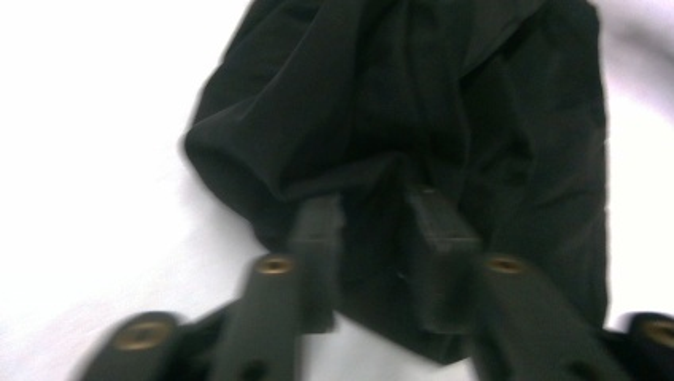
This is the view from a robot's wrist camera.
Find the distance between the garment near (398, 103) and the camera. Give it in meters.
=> 0.120 m
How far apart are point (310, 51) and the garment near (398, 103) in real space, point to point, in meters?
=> 0.034 m
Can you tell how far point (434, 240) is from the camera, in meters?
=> 0.081 m
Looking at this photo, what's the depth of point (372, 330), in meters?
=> 0.122 m
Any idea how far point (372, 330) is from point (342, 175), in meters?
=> 0.056 m
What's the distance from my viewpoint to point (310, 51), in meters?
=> 0.110 m
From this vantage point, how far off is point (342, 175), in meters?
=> 0.120 m
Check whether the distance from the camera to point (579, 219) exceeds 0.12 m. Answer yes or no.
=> yes
